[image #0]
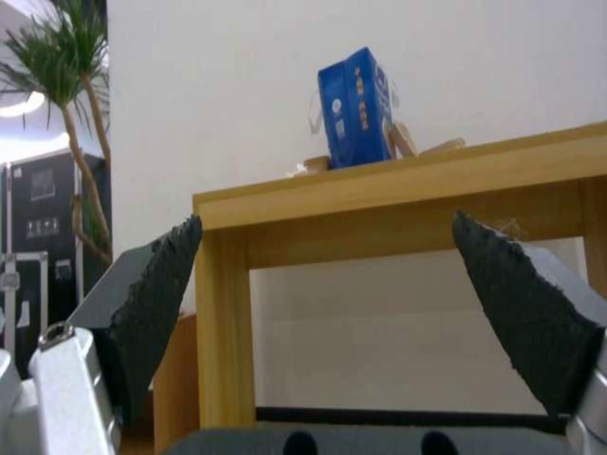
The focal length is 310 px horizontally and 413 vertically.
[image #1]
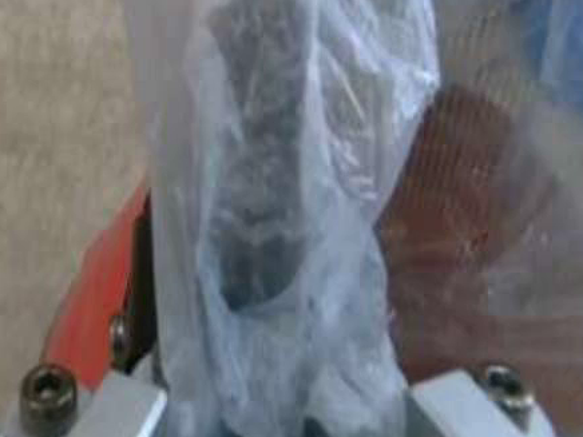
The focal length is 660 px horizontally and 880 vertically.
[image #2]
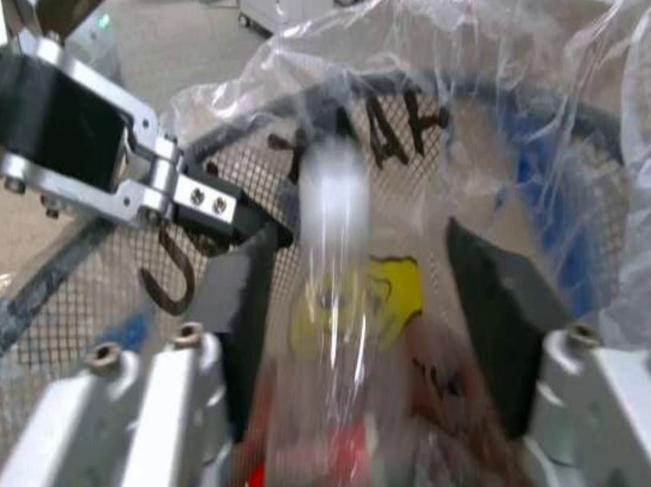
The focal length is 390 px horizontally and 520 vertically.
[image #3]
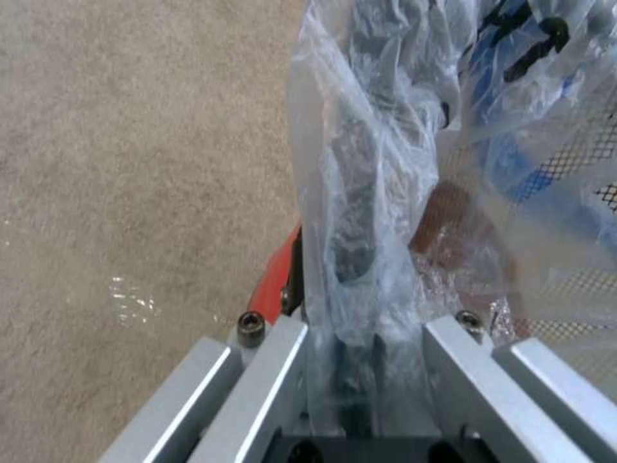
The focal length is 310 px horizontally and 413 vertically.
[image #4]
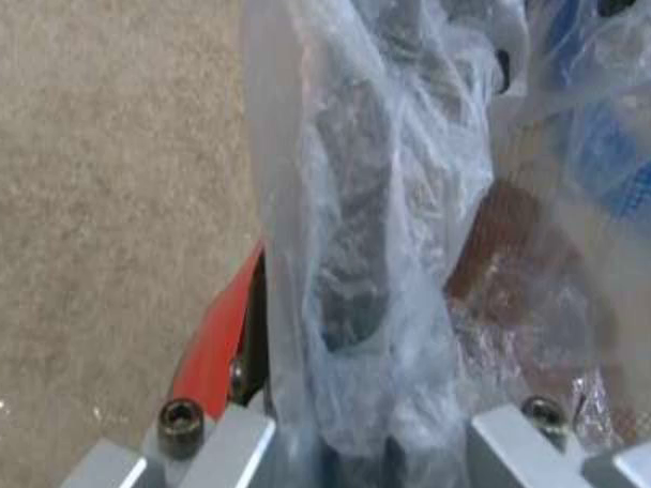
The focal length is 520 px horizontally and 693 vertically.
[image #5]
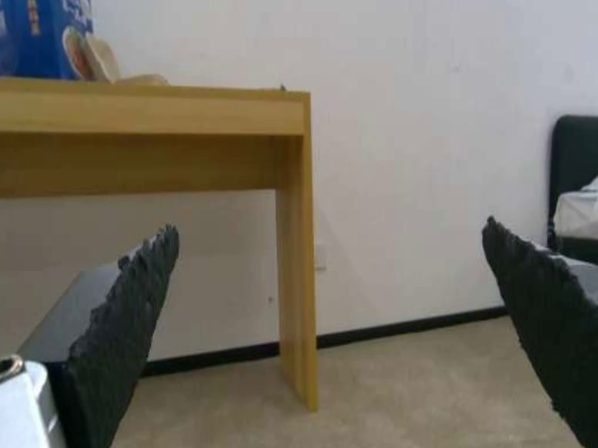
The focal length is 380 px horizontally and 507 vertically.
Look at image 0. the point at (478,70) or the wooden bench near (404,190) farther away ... The point at (478,70).
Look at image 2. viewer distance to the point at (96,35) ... 1.38 metres.
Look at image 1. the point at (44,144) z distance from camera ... 0.48 metres.
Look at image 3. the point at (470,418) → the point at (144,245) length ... 0.39 metres.
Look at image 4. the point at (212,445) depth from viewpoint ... 0.08 metres.
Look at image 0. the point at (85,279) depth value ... 2.21 metres.
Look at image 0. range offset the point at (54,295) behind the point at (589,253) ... 1.01 metres.
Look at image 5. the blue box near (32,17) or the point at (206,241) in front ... The blue box near (32,17).
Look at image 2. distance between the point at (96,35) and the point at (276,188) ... 1.50 metres.
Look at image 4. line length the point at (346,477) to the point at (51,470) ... 0.32 metres.
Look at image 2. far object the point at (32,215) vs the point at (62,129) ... The point at (32,215).
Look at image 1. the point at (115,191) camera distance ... 0.50 metres.
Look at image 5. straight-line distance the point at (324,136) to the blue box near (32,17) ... 1.05 metres.
